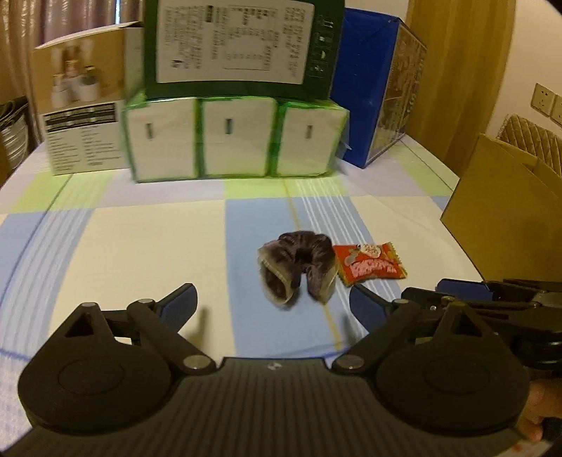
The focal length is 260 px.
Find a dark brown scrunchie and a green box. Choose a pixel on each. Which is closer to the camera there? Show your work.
Dark brown scrunchie: pixel (298, 269), depth ≈ 17.8 cm
Green box: pixel (242, 46), depth ≈ 21.2 cm
Compare the depths: 17.8 < 21.2
Answer: dark brown scrunchie
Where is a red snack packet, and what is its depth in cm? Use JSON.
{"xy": [369, 264], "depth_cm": 20.9}
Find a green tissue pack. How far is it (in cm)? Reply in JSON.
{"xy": [234, 139], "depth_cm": 27.3}
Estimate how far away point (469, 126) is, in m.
0.646
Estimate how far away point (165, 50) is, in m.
0.195
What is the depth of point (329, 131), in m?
0.290
